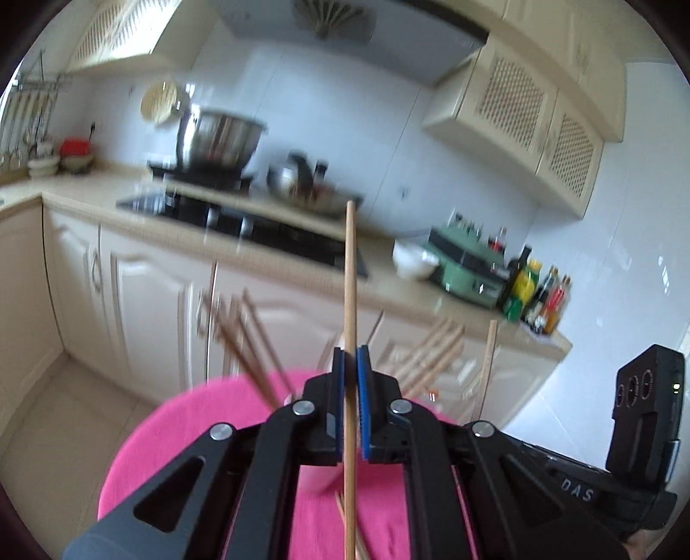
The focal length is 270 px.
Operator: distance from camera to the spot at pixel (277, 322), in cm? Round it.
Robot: 63 cm
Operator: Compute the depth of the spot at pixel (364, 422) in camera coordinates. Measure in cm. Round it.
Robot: 8 cm
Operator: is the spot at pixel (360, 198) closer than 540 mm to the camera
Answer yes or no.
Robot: No
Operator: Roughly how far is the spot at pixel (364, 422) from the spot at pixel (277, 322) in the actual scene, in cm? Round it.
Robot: 58 cm
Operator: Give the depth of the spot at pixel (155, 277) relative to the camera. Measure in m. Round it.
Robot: 0.56 m
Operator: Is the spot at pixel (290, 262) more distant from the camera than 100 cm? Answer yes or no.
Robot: No
